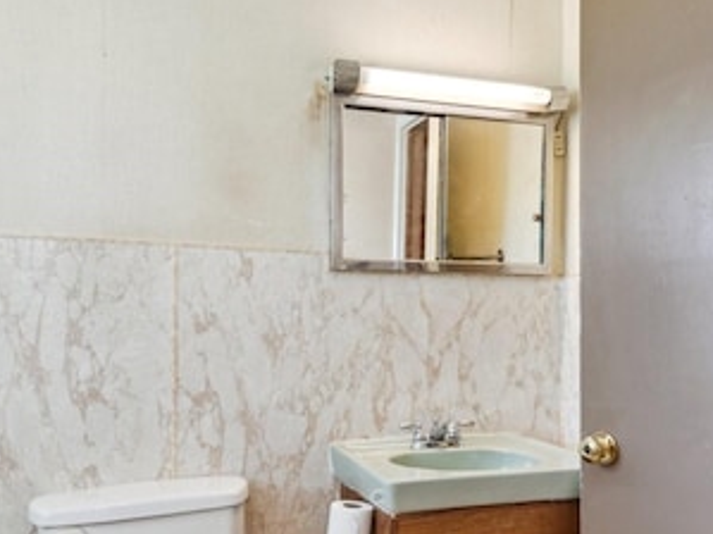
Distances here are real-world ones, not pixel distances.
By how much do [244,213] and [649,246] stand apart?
1.04 m

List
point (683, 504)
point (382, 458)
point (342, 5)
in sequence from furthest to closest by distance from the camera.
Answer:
point (342, 5)
point (382, 458)
point (683, 504)

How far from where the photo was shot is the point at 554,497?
1516 mm

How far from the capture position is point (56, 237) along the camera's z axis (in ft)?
5.54

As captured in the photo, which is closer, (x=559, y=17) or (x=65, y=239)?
(x=65, y=239)

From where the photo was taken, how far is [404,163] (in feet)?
6.45

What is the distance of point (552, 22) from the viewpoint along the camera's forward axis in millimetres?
2183

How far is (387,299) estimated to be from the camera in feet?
6.29

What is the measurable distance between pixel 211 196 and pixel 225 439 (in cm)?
65

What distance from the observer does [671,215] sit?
1253mm

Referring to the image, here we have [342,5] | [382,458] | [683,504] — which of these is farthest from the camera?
[342,5]

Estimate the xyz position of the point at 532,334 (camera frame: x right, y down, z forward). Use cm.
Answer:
(56, 22, 205)

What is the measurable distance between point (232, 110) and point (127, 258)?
1.60ft

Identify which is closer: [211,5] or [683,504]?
[683,504]

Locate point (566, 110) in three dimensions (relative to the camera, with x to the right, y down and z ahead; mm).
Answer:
(657, -473, 2102)

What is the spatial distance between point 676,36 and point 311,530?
4.80ft

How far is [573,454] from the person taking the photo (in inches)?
67.1

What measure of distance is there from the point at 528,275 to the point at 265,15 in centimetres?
106

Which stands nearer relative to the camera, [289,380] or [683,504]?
[683,504]

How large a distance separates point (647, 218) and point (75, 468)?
145 cm

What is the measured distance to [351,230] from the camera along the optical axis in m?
1.90

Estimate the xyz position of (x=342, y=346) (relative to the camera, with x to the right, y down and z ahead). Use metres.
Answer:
(-0.04, 0.23, 1.86)

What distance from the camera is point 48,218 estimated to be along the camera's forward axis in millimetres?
1694
